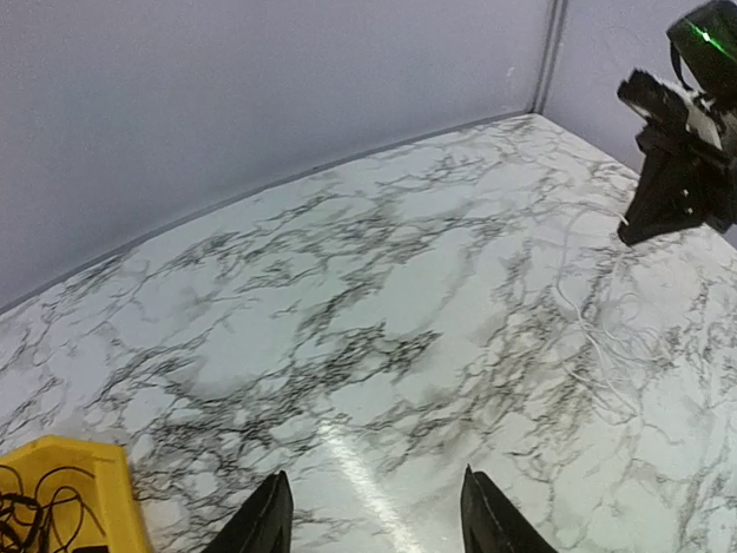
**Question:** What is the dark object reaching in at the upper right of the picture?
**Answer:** It is a black robot gripper with a small green light on it.

**Question:** How far into the scene is the table @ 377,267, counting from the camera?
**Answer:** 17.4 inches

**Question:** Taking depth into account, what's the distance between the table @ 377,267 and the surface at 331,54?
**Answer:** 12.0 inches

**Question:** Which is closest to the camera between the surface at 367,346 and the surface at 464,265?
**Answer:** the surface at 367,346

**Question:** How much farther away does the surface at 436,104 sit than the surface at 604,446?
**Answer:** 14.1 inches

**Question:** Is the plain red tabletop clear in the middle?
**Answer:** The tabletop is not plain red; it is white with grey marble-like veins, and its middle is clear of objects.

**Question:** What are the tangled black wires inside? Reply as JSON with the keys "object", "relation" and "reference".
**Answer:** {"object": "tangled black wires", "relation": "in", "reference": "yellow bin"}

